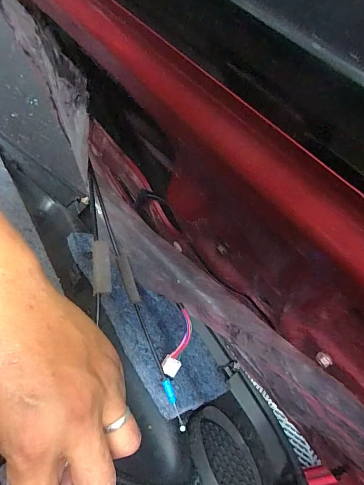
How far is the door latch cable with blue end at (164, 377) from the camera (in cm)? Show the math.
Endpoints: (88, 175), (183, 433)
Real span ≈ 28.5 cm
Span in pixels = √((183 − 88)² + (433 − 175)²) = 275 px
Focal length ≈ 320 px
Depth = focal length × real span / span in pixels = 320 × 28.5 / 275 = 33.2 cm
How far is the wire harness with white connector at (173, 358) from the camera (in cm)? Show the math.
Endpoints: (188, 314), (166, 377)
Real span ≈ 9.4 cm
Span in pixels = √((188 − 166)² + (377 − 314)²) = 67 px
Depth = focal length × real span / span in pixels = 320 × 9.4 / 67 = 44.9 cm
